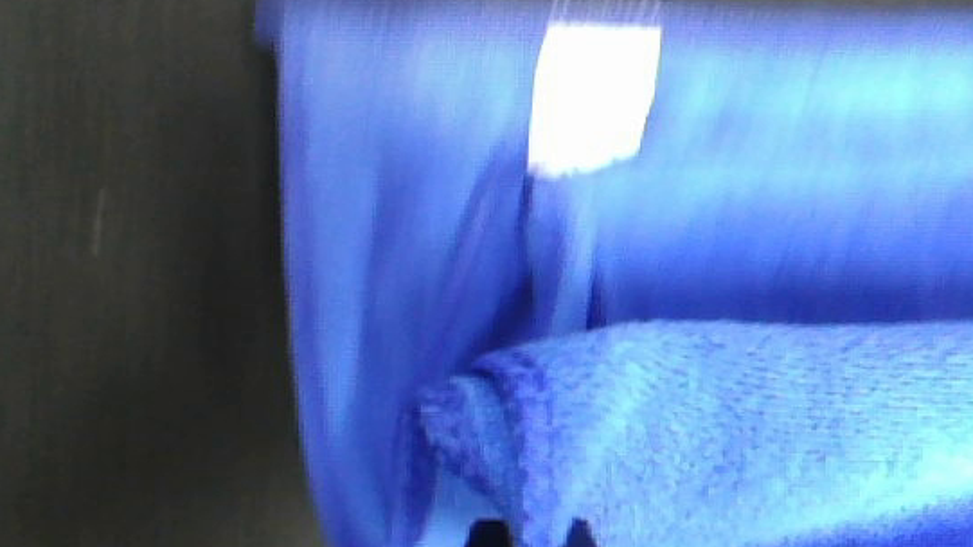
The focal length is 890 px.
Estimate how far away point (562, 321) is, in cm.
18.5
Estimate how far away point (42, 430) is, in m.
0.165
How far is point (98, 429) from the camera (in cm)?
16.8
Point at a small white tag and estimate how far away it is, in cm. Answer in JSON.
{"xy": [594, 99], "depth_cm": 18.8}
